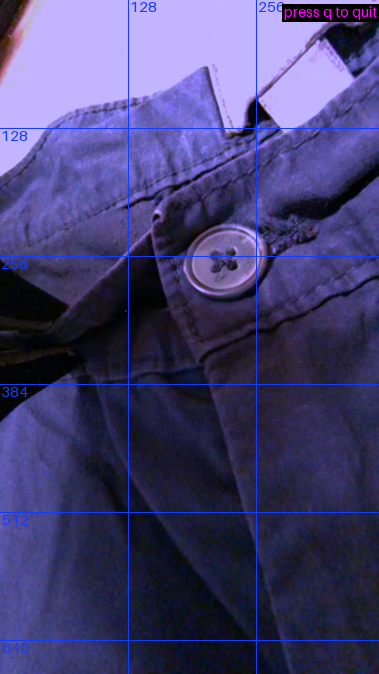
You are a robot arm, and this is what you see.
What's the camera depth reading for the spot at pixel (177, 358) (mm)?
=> approximately 93 mm
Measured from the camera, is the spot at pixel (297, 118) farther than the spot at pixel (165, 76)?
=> nope
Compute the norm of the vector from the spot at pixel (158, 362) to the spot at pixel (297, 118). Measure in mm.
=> approximately 73 mm
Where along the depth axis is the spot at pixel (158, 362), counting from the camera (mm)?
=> approximately 94 mm
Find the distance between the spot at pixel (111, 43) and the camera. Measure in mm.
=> approximately 129 mm
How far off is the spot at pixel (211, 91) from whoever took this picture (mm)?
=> approximately 99 mm
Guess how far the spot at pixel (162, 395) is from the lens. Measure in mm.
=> approximately 95 mm
